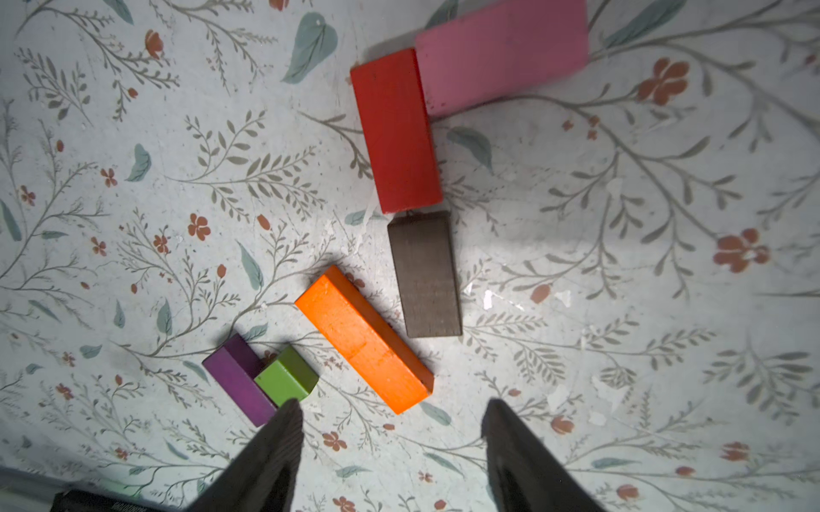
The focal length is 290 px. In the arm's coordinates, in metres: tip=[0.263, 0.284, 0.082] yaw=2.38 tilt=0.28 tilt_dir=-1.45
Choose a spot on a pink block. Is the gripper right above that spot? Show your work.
Pink block: pixel (519, 43)
Going straight down, the gripper lands at: (425, 321)
Gap right in the picture ≈ 0.032 m
Gap up in the picture ≈ 0.115 m
Picture right, in the arm's axes = (cos(yaw), sin(yaw)) = (cos(2.38), sin(2.38)) = (-0.724, 0.690)
Picture up, in the arm's axes = (-sin(yaw), cos(yaw)) = (-0.690, -0.724)
Move = gap right · picture right + gap up · picture up = 0.032 · (-0.724, 0.690) + 0.115 · (-0.690, -0.724) = (-0.103, -0.061) m
Target = tip + move = (0.263, 0.284) + (-0.103, -0.061) = (0.160, 0.223) m
Length of the move = √((-0.103)² + (-0.061)²) = 0.120 m
Lined up (within 0.02 m)? 0.120 ≥ 0.02, so no
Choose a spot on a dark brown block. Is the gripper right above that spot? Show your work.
Dark brown block: pixel (420, 233)
Going straight down, the gripper lands at: (425, 321)
Gap right in the picture ≈ -0.003 m
Gap up in the picture ≈ 0.045 m
Picture right, in the arm's axes = (cos(yaw), sin(yaw)) = (cos(2.38), sin(2.38)) = (-0.724, 0.690)
Picture up, in the arm's axes = (-sin(yaw), cos(yaw)) = (-0.690, -0.724)
Move = gap right · picture right + gap up · picture up = -0.003 · (-0.724, 0.690) + 0.045 · (-0.690, -0.724) = (-0.029, -0.035) m
Target = tip + move = (0.263, 0.284) + (-0.029, -0.035) = (0.234, 0.249) m
Length of the move = √((-0.029)² + (-0.035)²) = 0.045 m
Lined up (within 0.02 m)? 0.045 ≥ 0.02, so no
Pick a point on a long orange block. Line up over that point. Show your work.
Long orange block: pixel (334, 306)
Going straight down, the gripper lands at: (425, 321)
Gap right in the picture ≈ -0.051 m
Gap up in the picture ≈ 0.003 m
Picture right, in the arm's axes = (cos(yaw), sin(yaw)) = (cos(2.38), sin(2.38)) = (-0.724, 0.690)
Picture up, in the arm's axes = (-sin(yaw), cos(yaw)) = (-0.690, -0.724)
Move = gap right · picture right + gap up · picture up = -0.051 · (-0.724, 0.690) + 0.003 · (-0.690, -0.724) = (0.035, -0.037) m
Target = tip + move = (0.263, 0.284) + (0.035, -0.037) = (0.298, 0.247) m
Length of the move = √(0.035² + (-0.037)²) = 0.051 m
Already lined up (within 0.02 m)? 0.051 ≥ 0.02, so no
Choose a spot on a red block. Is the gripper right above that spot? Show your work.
Red block: pixel (385, 79)
Going straight down, the gripper lands at: (425, 321)
Gap right in the picture ≈ -0.019 m
Gap up in the picture ≈ 0.107 m
Picture right, in the arm's axes = (cos(yaw), sin(yaw)) = (cos(2.38), sin(2.38)) = (-0.724, 0.690)
Picture up, in the arm's axes = (-sin(yaw), cos(yaw)) = (-0.690, -0.724)
Move = gap right · picture right + gap up · picture up = -0.019 · (-0.724, 0.690) + 0.107 · (-0.690, -0.724) = (-0.060, -0.091) m
Target = tip + move = (0.263, 0.284) + (-0.060, -0.091) = (0.203, 0.193) m
Length of the move = √((-0.060)² + (-0.091)²) = 0.109 m
Lined up (within 0.02 m)? 0.109 ≥ 0.02, so no
